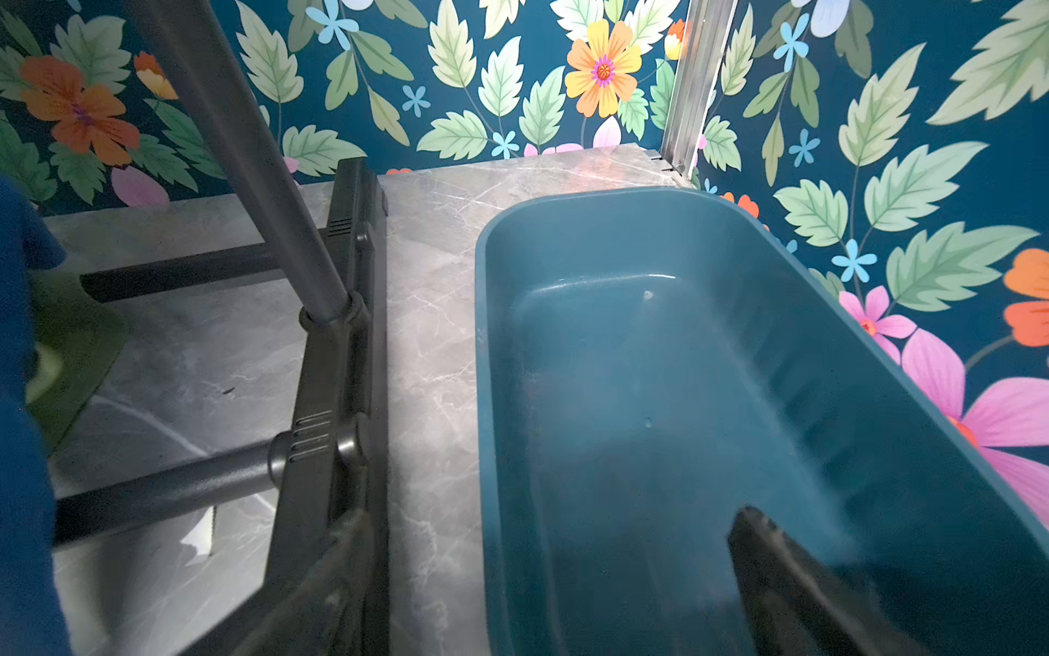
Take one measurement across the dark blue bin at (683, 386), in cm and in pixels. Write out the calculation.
True size: about 16.6 cm
Edge pixels: (479, 422), (947, 422)
Size in pixels = 947 - 479 = 468 px
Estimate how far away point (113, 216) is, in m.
0.37
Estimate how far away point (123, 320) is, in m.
0.26
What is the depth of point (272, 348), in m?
0.24
